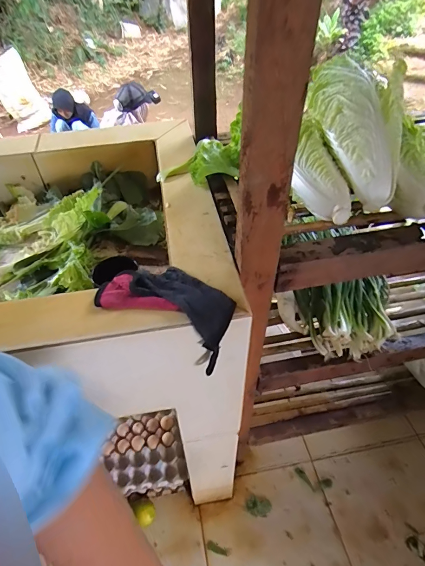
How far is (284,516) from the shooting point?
3.419 ft

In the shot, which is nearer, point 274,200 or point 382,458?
point 274,200

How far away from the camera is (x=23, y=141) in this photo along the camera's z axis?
30.16 inches

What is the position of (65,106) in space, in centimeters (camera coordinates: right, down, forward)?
(-100.9, -121.3, 220.3)

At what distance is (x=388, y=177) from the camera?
20.18 inches

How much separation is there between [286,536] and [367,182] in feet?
3.264

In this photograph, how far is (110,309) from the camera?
45.8 centimetres

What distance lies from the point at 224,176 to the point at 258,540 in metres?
0.990

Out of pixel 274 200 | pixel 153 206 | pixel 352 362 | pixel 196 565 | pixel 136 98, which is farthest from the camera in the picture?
pixel 136 98

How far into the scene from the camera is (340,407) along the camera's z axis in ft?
3.450

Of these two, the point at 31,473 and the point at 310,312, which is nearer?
the point at 31,473

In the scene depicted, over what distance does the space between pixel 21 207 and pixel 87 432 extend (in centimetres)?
70.0

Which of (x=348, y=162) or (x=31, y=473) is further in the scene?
(x=348, y=162)

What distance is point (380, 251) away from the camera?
1.711 ft

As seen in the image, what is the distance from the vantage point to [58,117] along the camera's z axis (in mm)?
2236

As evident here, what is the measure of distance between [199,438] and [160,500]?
48.5 centimetres

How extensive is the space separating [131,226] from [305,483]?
0.946 metres

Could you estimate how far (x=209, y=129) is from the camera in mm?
781

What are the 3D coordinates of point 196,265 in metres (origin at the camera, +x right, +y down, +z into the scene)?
(-0.025, -0.028, 0.516)

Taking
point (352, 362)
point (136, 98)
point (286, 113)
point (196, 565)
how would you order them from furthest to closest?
point (136, 98), point (196, 565), point (352, 362), point (286, 113)

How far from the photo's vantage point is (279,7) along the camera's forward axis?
269mm

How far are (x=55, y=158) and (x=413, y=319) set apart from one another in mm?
952

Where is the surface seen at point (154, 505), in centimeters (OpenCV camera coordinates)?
(-17.0, 65.0, 102.4)
